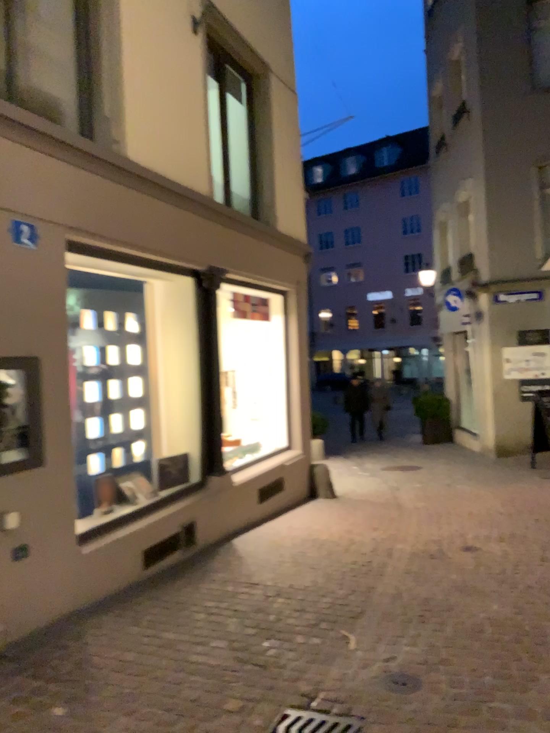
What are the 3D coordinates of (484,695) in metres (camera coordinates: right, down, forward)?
(0.95, 1.52, 2.76)

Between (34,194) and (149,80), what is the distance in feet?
5.63

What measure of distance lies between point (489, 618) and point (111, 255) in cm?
343

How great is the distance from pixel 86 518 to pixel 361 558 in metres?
2.21

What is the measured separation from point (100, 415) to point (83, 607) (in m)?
1.50

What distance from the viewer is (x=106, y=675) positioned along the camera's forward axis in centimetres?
302

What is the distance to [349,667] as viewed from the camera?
3.08m

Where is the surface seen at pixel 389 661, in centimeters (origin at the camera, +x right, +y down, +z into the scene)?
(59, 155, 313)

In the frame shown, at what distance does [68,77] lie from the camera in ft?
14.1

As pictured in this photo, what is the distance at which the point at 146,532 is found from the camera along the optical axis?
4633 millimetres

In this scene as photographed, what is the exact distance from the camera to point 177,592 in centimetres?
420

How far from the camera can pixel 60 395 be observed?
3754mm

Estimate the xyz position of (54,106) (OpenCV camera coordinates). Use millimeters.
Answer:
(-1503, -1731, 4191)

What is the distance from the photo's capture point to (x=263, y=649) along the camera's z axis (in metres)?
3.29

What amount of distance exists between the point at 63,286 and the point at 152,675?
228 cm

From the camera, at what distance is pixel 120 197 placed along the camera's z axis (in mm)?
4395

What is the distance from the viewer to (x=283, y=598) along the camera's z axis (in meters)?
4.07
